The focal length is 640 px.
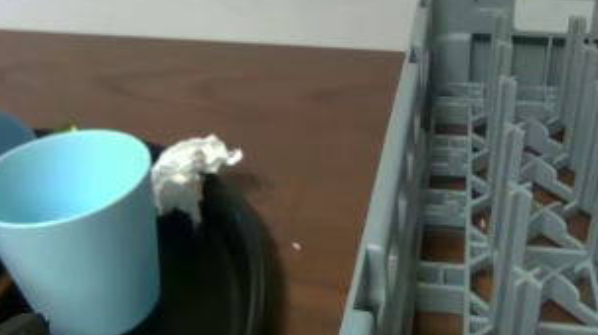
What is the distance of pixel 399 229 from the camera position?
26.9 cm

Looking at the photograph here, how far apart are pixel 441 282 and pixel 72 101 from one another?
14.64 inches

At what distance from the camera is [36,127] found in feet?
1.74

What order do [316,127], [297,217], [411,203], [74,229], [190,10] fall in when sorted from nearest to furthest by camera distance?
[74,229] → [411,203] → [297,217] → [316,127] → [190,10]

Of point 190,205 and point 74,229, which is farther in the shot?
point 190,205

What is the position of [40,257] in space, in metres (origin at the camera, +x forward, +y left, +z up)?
(0.284, 0.106, -0.037)

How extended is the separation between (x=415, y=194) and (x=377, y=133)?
17.6cm

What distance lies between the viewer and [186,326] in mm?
335

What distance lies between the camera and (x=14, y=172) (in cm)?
32.6

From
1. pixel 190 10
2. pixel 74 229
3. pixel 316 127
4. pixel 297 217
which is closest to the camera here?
pixel 74 229

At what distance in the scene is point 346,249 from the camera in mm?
381

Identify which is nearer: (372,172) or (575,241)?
(575,241)

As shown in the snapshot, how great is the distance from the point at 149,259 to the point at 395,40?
36.9cm

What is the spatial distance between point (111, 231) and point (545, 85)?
33.9cm

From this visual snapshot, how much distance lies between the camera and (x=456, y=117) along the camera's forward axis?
1.537 ft

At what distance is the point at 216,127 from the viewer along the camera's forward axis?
51.3 cm

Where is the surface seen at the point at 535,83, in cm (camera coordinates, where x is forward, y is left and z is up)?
(47.9, -18.5, 6.5)

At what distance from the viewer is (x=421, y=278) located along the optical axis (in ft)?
1.10

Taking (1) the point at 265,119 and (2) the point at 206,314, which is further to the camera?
(1) the point at 265,119

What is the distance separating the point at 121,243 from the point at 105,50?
1.321 feet

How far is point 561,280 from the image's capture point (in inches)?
12.28

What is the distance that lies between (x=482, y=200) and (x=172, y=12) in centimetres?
40.5

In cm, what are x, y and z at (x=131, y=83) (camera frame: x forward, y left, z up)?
(58.9, 14.7, 7.5)
